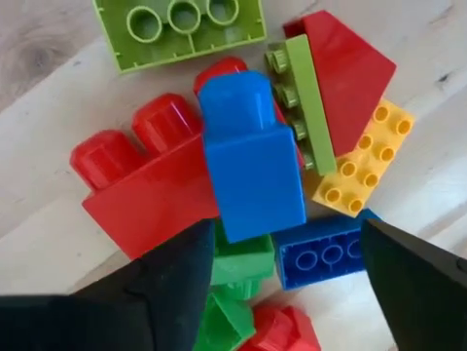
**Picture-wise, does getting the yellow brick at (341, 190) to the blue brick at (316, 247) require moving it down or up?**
down

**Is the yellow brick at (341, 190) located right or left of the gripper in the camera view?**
right

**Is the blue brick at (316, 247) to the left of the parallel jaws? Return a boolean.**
False

